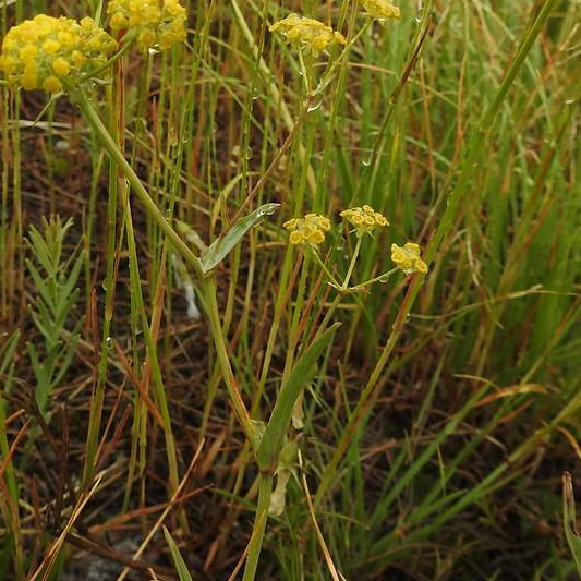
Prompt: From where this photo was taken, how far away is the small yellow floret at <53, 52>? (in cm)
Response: 18.9 centimeters

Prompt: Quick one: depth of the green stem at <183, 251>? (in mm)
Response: 207 millimeters

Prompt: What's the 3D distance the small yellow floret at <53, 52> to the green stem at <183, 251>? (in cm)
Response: 4.5 centimeters

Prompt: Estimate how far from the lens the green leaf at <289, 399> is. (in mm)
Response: 208 millimeters

